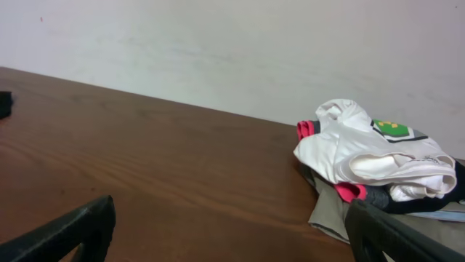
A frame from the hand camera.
lateral gap to the cloth at pixel (365, 151) (centimeters; count right as positive)	19
